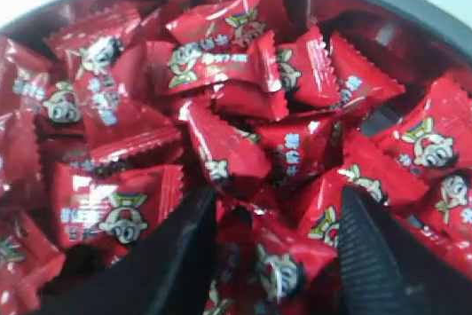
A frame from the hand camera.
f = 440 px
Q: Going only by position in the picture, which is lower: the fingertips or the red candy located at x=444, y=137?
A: In the picture, the fingertips appear lower than the red candy located at x=444, y=137.
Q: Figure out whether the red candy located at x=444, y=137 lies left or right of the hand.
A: Easy: right.
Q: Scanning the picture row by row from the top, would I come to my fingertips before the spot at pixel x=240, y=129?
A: No.
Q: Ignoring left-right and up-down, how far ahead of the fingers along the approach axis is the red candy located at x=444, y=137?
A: Approximately 1.4 centimeters.
